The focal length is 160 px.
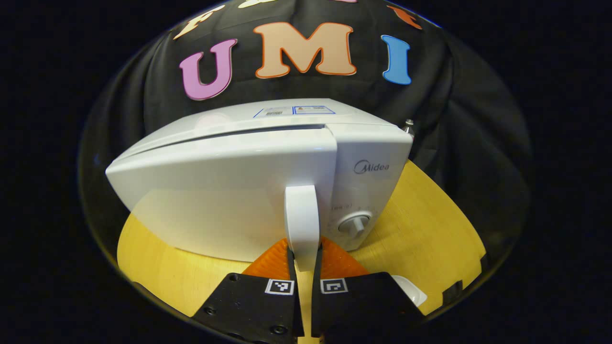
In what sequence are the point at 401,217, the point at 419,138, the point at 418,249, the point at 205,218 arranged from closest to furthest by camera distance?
the point at 205,218
the point at 418,249
the point at 401,217
the point at 419,138

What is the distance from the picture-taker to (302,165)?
9.7cm

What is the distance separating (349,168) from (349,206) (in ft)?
0.152

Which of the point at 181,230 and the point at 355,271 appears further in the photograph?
the point at 181,230

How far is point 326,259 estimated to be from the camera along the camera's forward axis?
0.096m

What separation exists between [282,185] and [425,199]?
0.398 m

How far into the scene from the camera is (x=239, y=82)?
0.422 m

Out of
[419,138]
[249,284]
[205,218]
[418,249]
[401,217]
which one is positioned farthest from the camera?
[419,138]

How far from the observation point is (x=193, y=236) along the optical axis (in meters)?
0.155

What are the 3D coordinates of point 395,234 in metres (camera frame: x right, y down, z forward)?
(0.180, 0.135, 0.250)

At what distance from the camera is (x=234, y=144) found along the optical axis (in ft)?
0.296

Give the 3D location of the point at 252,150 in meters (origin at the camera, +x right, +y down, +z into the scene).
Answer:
(-0.033, -0.018, 0.089)

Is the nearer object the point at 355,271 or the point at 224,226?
the point at 355,271

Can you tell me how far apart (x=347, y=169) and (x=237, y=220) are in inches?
4.37

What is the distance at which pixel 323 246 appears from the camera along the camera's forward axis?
0.113 meters

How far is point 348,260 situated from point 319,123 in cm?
11.8

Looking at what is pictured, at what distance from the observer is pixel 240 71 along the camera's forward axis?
1.283 ft

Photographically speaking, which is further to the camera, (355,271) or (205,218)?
(205,218)

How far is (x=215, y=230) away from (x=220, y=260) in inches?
5.38

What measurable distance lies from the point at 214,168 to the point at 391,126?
5.83 inches

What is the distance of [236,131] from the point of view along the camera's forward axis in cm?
10.6

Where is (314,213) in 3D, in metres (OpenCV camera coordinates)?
(0.005, 0.028, 0.096)

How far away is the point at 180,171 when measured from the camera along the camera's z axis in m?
0.091
